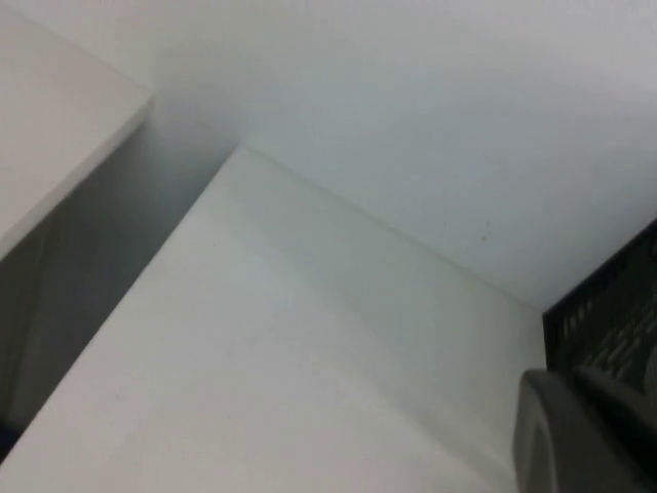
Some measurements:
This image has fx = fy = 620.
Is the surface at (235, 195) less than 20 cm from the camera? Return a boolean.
False

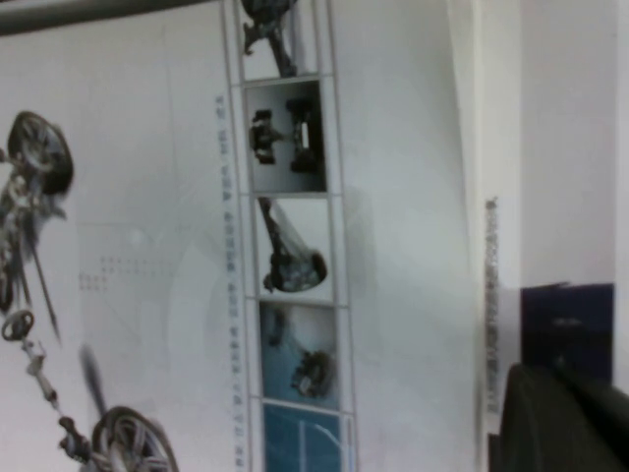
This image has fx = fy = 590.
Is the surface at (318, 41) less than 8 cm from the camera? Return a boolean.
False

